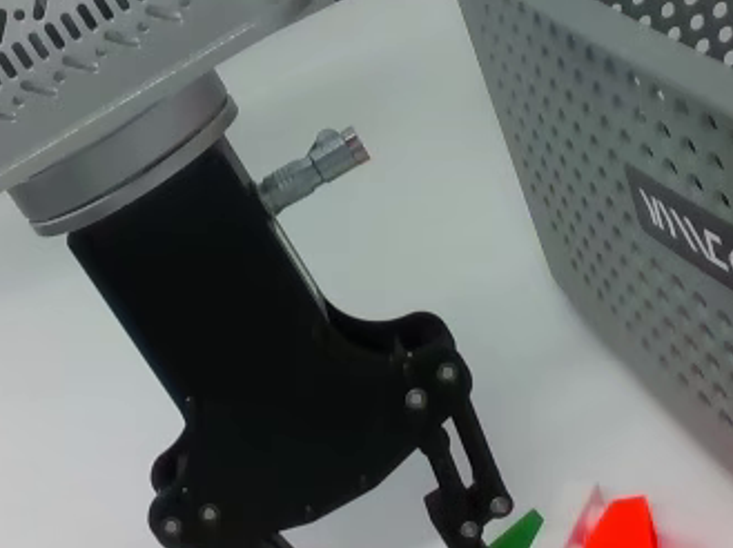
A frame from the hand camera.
Is the spot at pixel [540, 79] farther from the camera than the spot at pixel [616, 370], or is it the other way around?
the spot at pixel [616, 370]

Pick the nearer of the spot at pixel [230, 284] and the spot at pixel [386, 484].
the spot at pixel [230, 284]

Is the spot at pixel [150, 261] in excess of 0.2 m from the lens?
yes

Compare the depth of the spot at pixel [624, 34] and the spot at pixel [61, 328]; which is closer to the camera?
the spot at pixel [624, 34]

